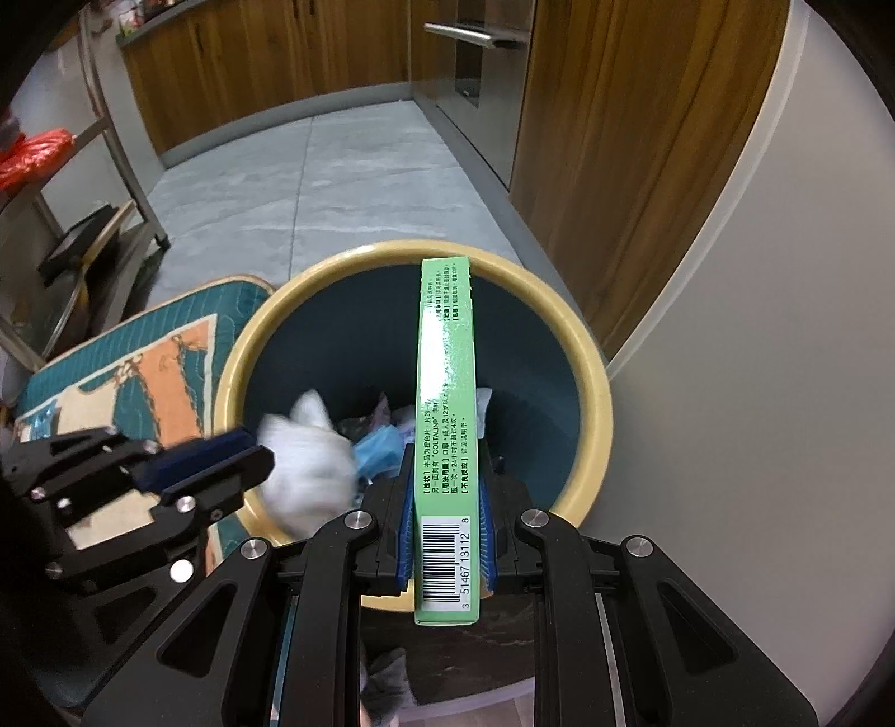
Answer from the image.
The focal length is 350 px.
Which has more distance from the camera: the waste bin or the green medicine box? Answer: the waste bin
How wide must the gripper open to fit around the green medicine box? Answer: ~0.7 in
